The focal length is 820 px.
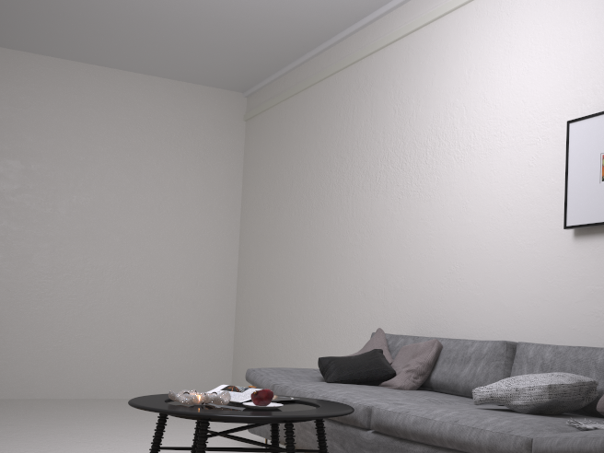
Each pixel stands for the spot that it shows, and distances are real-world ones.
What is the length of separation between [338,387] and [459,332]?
106cm

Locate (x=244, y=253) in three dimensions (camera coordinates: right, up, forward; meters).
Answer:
(-0.59, -0.28, 8.44)

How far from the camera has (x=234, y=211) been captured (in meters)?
8.62

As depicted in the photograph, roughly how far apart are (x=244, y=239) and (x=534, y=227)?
4399mm

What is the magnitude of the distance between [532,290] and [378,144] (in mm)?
2088

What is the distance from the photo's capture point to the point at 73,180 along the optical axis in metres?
7.94

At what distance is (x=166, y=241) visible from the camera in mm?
8271

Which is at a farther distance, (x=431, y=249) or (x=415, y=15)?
(x=415, y=15)

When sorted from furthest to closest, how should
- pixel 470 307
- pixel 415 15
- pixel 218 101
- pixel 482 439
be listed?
pixel 218 101 > pixel 415 15 > pixel 470 307 > pixel 482 439

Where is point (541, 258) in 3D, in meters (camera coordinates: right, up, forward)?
(1.32, -0.17, 4.44)

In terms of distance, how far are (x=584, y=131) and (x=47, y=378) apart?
552 centimetres

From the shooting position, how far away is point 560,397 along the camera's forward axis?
3245 mm

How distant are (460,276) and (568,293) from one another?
955 millimetres

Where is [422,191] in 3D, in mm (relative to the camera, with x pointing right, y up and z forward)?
(824, 242, 5582)

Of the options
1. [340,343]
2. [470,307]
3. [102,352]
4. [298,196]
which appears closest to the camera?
[470,307]

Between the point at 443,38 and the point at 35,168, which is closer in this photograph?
the point at 443,38

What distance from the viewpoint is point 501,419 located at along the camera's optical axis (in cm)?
307

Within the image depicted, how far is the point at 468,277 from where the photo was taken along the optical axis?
502 cm

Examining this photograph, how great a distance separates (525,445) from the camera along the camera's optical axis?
108 inches

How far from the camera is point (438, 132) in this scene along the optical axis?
548cm

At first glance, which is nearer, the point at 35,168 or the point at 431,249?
the point at 431,249

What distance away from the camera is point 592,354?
3624mm

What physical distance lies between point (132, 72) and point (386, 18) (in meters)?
3.07
